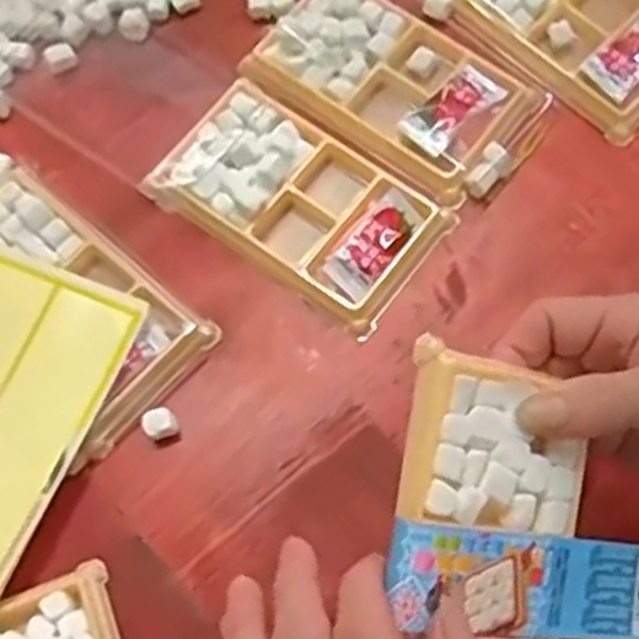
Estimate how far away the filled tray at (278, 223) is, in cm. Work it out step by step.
Endpoints: (190, 131), (411, 275)
Actual size ≈ 13.0 cm
Apparent size = √((411 − 190)² + (275 − 131)²) = 264 px
Focal length ≈ 910 px
Distance = focal length × actual size / apparent size = 910 × 13.0 / 264 = 44.8 cm
